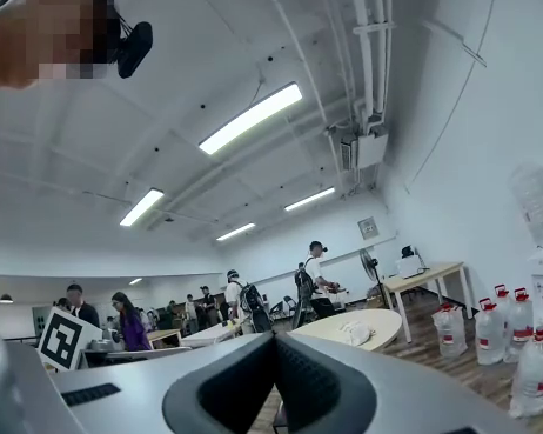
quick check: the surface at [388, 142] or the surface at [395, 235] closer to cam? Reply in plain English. Checking the surface at [388, 142] against the surface at [395, 235], the one with less depth is the surface at [388, 142].
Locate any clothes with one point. [354, 329]
